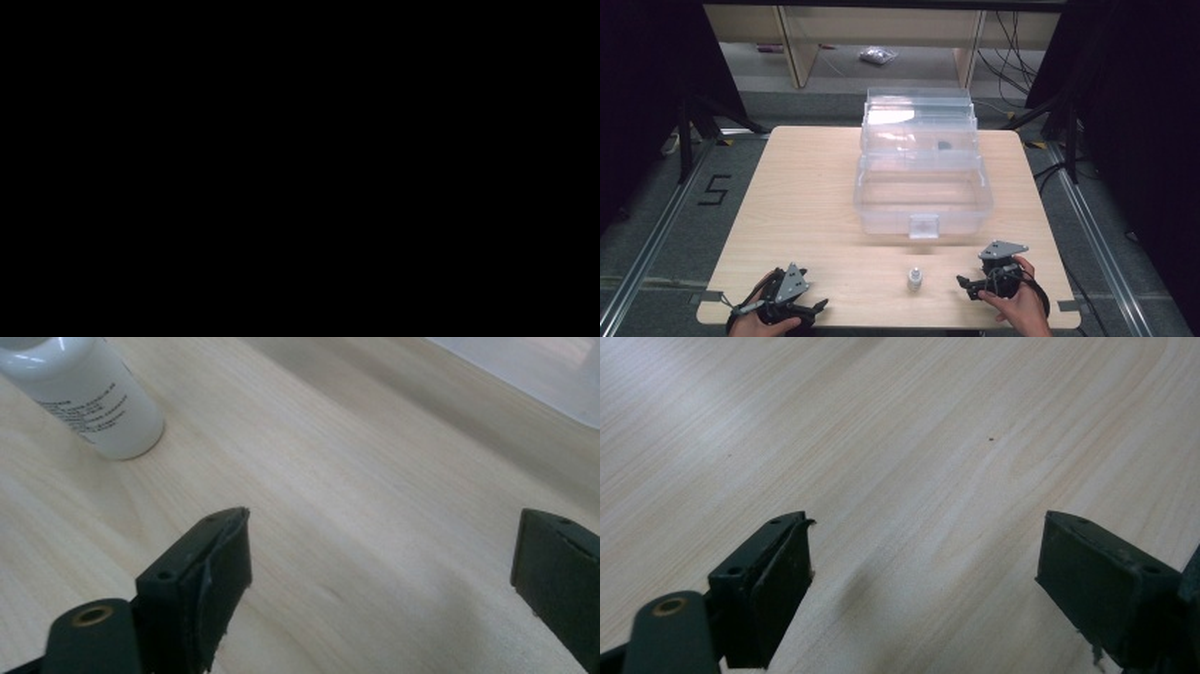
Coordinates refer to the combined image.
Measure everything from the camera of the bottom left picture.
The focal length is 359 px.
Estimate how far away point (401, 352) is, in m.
0.170
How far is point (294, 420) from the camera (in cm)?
15.7
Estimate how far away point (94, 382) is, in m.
0.118
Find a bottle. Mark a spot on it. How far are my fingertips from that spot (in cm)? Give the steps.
Where the fingertips would meet: at (375, 523), depth ≈ 11.2 cm
Bottle: at (91, 383), depth ≈ 11.7 cm
Ahead = object depth − fingertip depth = 11.7 − 11.2 = 0.5 cm
Right of the fingertips ≈ -9.4 cm
Down from the fingertips ≈ -4.6 cm
Straight-line distance = √(ahead² + right² + down²) = √(0.5² + (-9.4)² + (-4.6)²) = 10.5 cm
